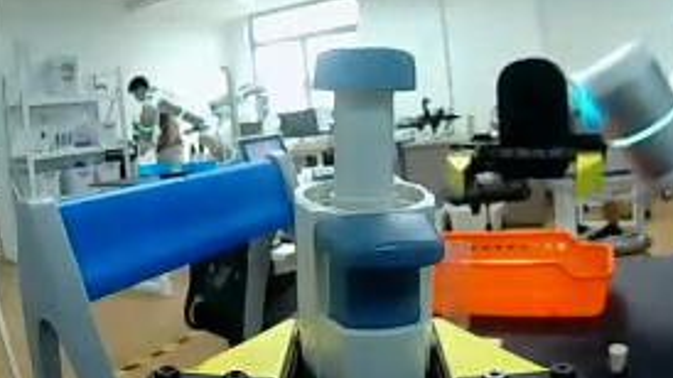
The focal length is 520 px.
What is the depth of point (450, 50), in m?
5.592
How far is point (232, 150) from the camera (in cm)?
310.7
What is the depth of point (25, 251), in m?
0.279
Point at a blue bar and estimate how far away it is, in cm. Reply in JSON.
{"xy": [131, 234], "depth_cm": 33.7}
